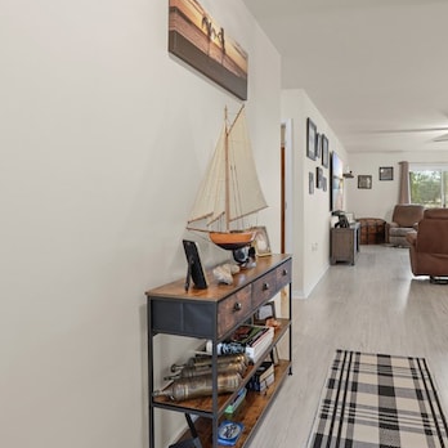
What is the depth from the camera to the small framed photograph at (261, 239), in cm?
234.0
